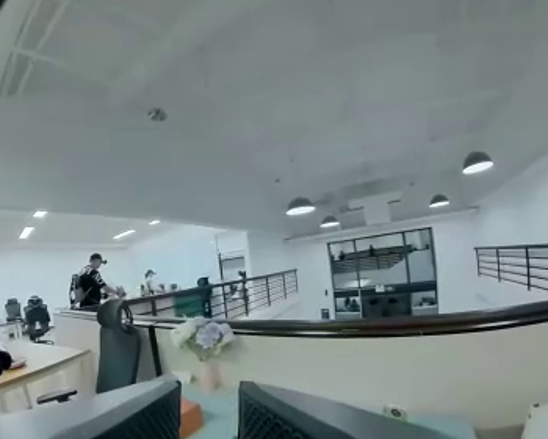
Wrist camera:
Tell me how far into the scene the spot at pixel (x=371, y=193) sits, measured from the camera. About 616.3 cm.
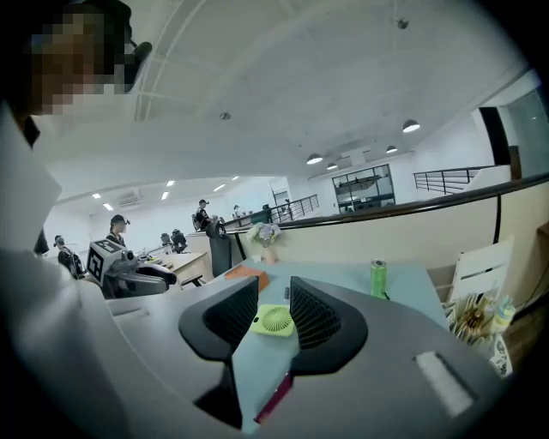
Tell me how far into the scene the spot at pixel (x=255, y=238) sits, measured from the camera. About 85.3 cm.
